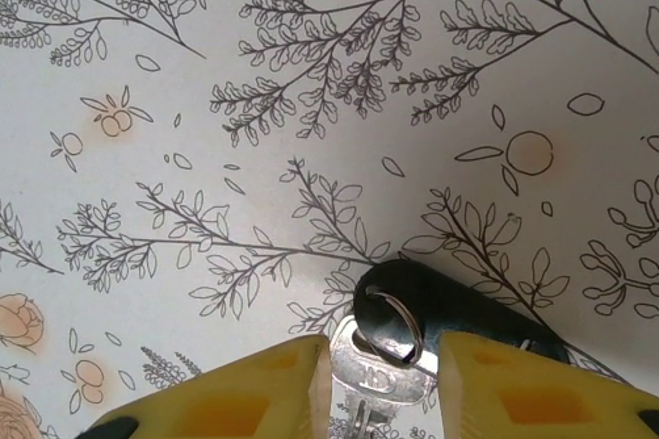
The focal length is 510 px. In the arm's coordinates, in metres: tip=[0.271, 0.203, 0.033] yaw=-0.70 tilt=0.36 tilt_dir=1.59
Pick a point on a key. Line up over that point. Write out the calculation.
Key: at (374, 377)
Going straight down, the gripper lands at: (400, 319)
Error right in the image: about -0.007 m
Error up in the image: about -0.018 m
Image right, in the arm's axes = (cos(yaw), sin(yaw)) = (cos(-0.70), sin(-0.70)) = (0.765, -0.644)
Image up, in the arm's axes = (-sin(yaw), cos(yaw)) = (0.644, 0.765)
Move = error right * image right + error up * image up = -0.007 * (0.765, -0.644) + (-0.018) * (0.644, 0.765) = (-0.017, -0.009) m
Goal = tip + move = (0.271, 0.203) + (-0.017, -0.009) = (0.254, 0.194) m
Length of the move = sqrt((-0.017)^2 + (-0.009)^2) = 0.019 m
Already lined up (within 0.02 m)? 0.019 < 0.02, so yes
